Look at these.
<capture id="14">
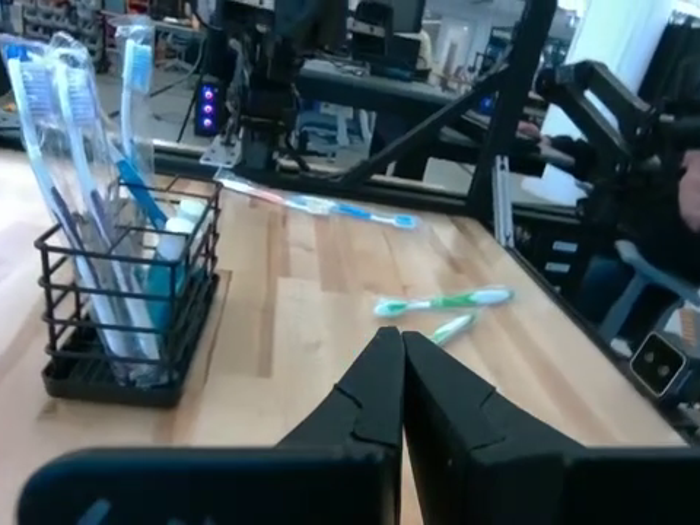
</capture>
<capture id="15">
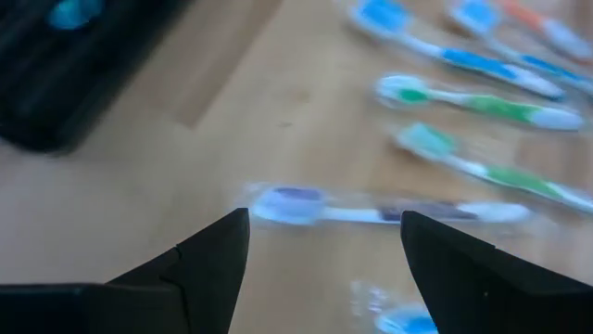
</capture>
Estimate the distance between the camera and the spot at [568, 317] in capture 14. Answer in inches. 20.9
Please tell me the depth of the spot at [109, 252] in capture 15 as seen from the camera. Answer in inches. 5.2
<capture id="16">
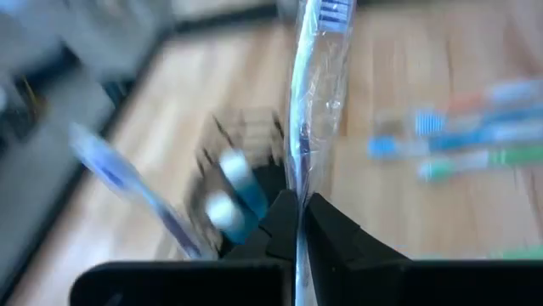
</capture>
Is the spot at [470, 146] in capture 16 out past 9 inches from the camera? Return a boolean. true
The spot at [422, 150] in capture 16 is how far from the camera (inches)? 12.5
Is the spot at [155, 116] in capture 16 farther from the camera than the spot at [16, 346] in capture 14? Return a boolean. true
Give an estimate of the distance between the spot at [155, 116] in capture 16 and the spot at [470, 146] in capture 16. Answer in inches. 18.2
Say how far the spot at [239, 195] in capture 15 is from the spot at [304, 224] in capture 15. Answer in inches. 1.6
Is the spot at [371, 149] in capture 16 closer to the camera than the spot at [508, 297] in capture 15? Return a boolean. false
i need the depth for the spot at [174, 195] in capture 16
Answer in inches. 14.9
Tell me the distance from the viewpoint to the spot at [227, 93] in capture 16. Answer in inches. 18.0
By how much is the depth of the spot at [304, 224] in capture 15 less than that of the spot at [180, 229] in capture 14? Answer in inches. 5.5
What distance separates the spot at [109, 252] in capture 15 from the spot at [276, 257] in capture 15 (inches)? 3.1
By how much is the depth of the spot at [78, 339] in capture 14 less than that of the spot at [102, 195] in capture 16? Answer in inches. 4.3
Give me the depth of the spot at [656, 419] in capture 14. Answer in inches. 15.4
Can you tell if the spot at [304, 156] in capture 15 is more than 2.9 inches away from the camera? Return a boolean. true
